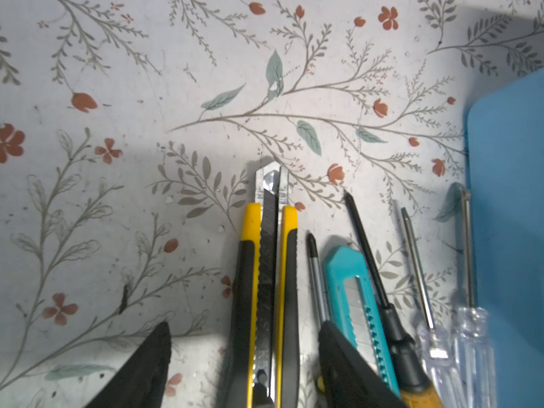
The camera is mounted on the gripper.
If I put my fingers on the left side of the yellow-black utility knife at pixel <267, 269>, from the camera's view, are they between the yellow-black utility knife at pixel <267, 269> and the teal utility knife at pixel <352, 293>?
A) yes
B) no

B) no

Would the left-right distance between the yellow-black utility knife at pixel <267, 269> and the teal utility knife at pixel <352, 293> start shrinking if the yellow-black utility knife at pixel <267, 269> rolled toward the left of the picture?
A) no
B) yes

A) no

